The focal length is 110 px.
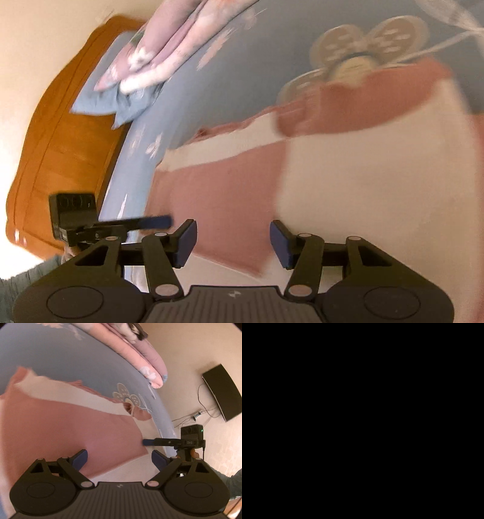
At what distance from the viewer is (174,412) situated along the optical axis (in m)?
1.473

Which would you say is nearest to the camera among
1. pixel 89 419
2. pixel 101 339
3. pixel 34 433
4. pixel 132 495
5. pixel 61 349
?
pixel 132 495

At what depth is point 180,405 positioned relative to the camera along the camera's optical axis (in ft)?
4.651

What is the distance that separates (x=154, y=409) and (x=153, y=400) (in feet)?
0.431

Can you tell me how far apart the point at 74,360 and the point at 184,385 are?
1565 mm

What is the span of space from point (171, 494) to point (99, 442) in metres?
0.150

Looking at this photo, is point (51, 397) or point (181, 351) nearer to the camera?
point (51, 397)

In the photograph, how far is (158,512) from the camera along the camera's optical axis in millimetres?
37

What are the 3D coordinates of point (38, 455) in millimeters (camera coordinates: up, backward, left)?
(-35, -101, 92)

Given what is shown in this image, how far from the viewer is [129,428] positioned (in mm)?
282

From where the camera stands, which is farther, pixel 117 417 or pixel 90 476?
pixel 117 417

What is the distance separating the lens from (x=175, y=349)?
1.348 meters

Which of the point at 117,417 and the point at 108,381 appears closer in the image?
the point at 117,417

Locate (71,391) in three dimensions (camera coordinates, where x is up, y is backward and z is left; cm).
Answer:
(5.8, -17.8, 8.4)

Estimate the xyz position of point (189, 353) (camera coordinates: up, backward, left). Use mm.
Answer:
(1094, -1224, -1075)

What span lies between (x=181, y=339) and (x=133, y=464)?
6.826 feet

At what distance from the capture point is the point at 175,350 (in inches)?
53.20

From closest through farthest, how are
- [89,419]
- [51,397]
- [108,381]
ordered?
[51,397] → [89,419] → [108,381]

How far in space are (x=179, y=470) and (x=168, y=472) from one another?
0.026m

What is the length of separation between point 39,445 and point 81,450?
61mm

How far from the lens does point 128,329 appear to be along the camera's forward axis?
1.486 ft

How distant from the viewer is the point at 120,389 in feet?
1.294

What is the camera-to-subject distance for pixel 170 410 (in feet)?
4.956
